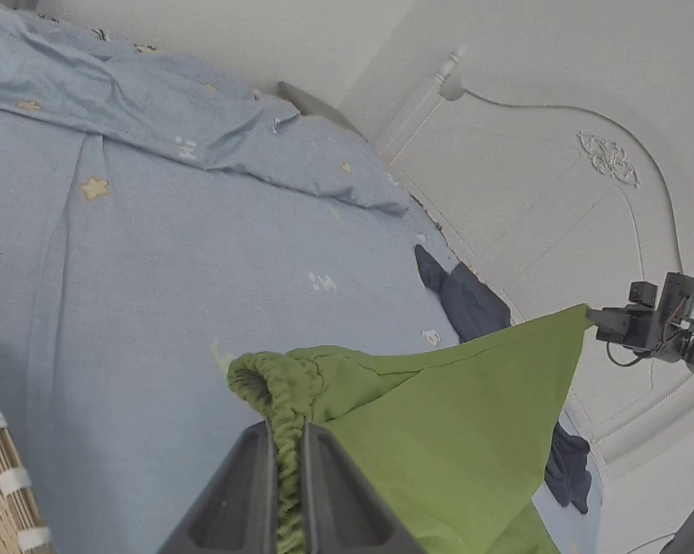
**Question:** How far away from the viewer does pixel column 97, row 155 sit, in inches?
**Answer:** 11.5

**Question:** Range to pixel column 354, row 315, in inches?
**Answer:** 17.0

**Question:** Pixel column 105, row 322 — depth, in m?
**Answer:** 0.198

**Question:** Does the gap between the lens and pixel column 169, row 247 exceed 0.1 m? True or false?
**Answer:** true

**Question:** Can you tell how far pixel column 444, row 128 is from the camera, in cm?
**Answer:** 115.1

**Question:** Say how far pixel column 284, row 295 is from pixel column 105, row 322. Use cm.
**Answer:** 19.9

